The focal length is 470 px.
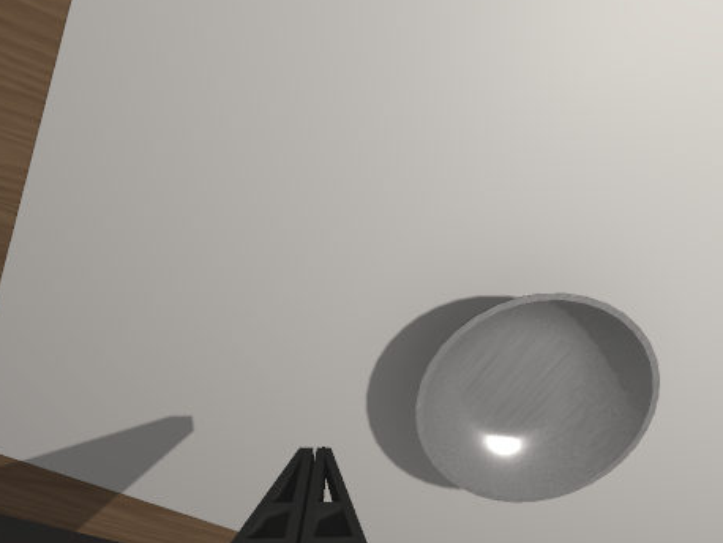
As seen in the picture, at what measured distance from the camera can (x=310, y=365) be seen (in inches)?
8.77

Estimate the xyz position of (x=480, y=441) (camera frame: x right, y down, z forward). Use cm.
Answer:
(5.9, 8.3, 23.0)

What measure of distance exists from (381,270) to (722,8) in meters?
0.164

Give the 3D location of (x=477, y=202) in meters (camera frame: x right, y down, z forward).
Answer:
(0.049, -0.029, 0.201)

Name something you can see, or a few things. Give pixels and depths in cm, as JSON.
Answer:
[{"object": "bowl", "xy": [537, 396], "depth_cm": 22.9}]

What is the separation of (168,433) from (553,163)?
0.719 feet

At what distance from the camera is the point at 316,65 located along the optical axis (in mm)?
182

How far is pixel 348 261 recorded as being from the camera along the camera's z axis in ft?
0.679

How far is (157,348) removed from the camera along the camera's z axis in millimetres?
217

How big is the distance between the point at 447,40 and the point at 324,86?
0.164ft

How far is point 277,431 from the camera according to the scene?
0.768ft

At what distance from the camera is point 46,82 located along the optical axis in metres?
0.181

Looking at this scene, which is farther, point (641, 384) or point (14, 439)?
point (14, 439)

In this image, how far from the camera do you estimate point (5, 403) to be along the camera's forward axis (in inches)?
8.78

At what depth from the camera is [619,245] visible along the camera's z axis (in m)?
0.210

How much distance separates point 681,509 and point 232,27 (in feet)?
1.078

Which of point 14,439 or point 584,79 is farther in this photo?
point 14,439
